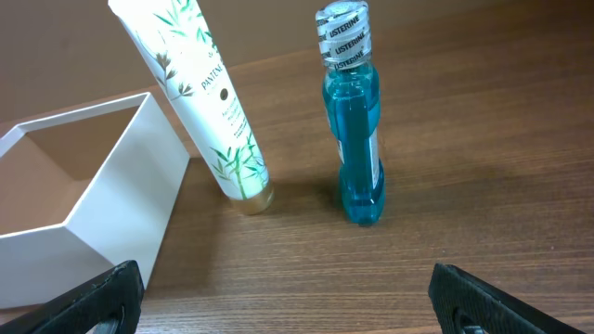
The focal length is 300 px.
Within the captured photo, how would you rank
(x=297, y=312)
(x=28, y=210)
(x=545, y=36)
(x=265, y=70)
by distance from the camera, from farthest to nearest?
(x=265, y=70)
(x=545, y=36)
(x=28, y=210)
(x=297, y=312)

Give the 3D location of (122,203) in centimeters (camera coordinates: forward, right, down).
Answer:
(26.5, -15.2, 3.3)

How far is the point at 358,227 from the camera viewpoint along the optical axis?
272 mm

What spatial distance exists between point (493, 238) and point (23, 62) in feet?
2.720

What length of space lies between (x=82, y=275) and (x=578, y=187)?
1.399ft

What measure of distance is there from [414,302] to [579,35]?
45.0 cm

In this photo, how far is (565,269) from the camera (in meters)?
0.209

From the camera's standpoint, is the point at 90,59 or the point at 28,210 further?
the point at 90,59

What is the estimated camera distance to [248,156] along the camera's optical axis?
271 mm

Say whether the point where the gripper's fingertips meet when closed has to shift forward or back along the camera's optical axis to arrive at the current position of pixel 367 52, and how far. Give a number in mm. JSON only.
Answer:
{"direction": "forward", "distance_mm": 91}

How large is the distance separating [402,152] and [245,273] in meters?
0.203

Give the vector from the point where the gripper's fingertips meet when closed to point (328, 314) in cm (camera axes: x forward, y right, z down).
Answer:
(13.0, 2.6, 7.6)

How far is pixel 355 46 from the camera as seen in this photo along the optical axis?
0.181 m

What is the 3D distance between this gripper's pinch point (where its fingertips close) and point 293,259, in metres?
0.176

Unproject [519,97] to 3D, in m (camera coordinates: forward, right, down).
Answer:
(0.345, 0.261, -0.079)

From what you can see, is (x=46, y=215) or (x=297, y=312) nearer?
(x=297, y=312)

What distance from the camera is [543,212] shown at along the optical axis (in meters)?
0.242

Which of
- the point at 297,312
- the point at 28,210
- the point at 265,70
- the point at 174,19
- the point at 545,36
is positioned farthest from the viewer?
the point at 265,70

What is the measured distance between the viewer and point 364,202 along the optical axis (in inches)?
10.13

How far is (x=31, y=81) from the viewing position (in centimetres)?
62.3

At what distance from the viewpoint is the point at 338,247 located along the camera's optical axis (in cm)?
26.3

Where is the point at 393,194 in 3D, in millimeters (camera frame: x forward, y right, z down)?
(289, 96, 27)

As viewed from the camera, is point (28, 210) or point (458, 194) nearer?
point (458, 194)

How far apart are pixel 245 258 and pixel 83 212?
13.4 cm

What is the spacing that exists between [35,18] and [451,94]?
70.8 cm

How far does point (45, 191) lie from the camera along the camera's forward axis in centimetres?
38.6

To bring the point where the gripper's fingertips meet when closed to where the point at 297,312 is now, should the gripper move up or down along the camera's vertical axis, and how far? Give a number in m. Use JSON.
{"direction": "down", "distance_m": 0.078}
